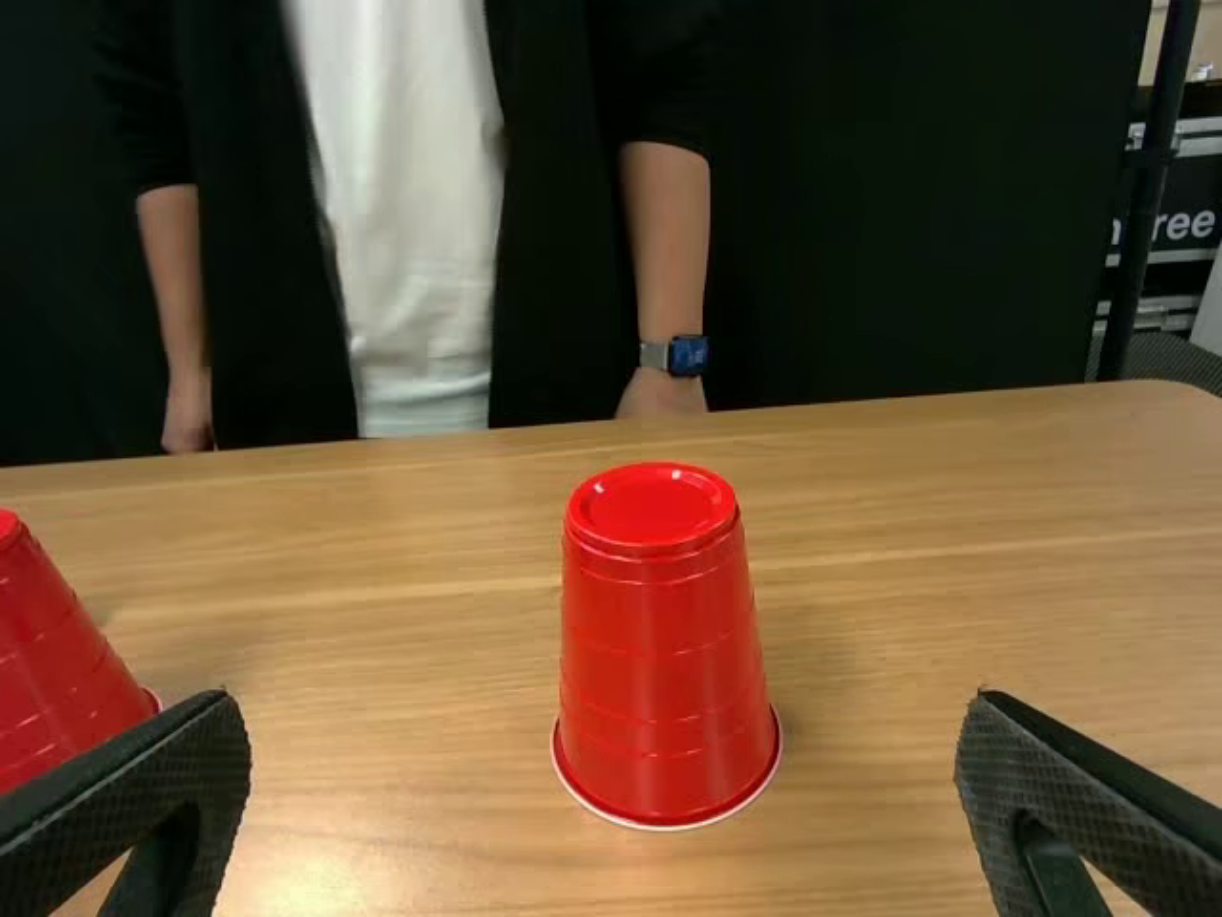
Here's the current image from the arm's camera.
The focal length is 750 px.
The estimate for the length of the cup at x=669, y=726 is 13.6 centimetres.
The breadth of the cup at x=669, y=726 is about 7.2 centimetres.
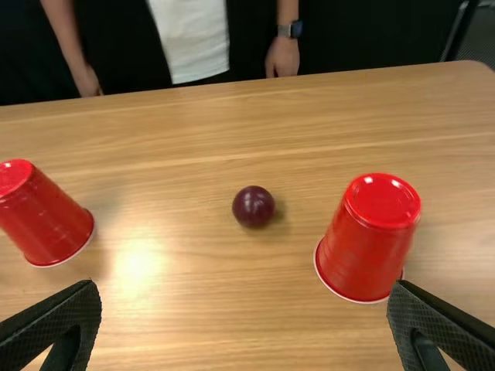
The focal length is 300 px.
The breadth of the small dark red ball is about 5.1 centimetres.
